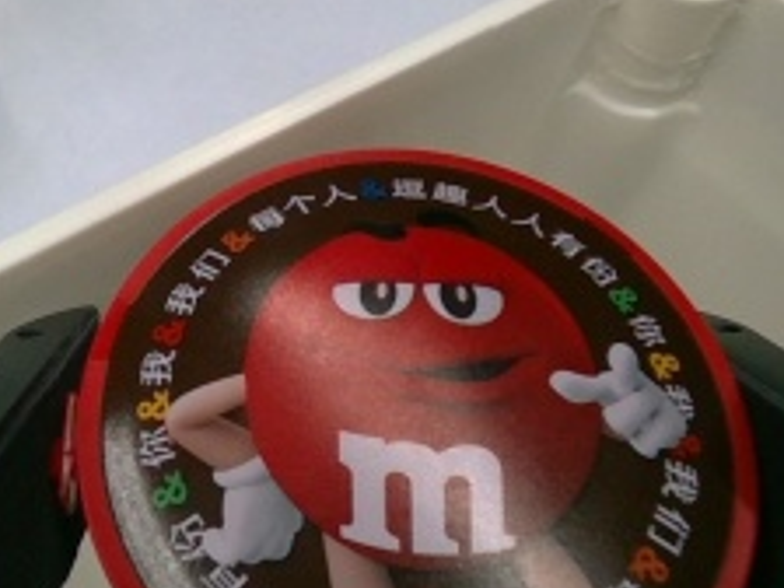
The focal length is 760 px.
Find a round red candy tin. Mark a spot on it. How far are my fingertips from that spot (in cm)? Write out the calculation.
Where the fingertips would meet: pixel (359, 341), depth ~ 11.2 cm
Round red candy tin: pixel (418, 463), depth ~ 5.8 cm
Forward = object depth - fingertip depth = 5.8 - 11.2 = -5.4 cm
Right of the fingertips ~ 0.0 cm
Down from the fingertips ~ 0.6 cm
Straight-line distance = sqrt(forward**2 + right**2 + down**2) = sqrt((-5.4)**2 + 0.0**2 + 0.6**2) = 5.4 cm
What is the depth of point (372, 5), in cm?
23.4
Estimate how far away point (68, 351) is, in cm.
8.2
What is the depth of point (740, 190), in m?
0.141
